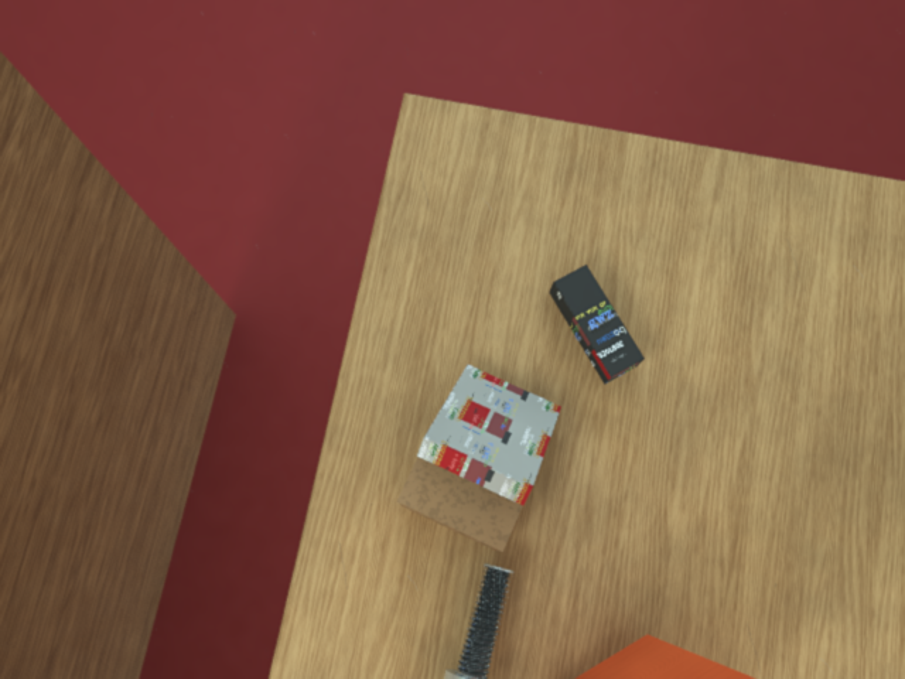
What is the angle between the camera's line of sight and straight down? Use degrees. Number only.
14
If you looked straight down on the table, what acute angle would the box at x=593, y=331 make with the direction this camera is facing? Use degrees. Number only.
30
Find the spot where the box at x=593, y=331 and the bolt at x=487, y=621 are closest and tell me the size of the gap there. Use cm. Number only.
13.6
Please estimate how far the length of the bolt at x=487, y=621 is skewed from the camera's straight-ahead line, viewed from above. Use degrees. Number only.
15
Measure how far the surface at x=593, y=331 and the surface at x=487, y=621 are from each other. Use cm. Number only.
19.3
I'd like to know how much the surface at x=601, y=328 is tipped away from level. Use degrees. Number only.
0
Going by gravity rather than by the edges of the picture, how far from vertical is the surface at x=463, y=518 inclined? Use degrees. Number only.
90
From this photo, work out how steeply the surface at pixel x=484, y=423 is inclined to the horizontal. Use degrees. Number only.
45
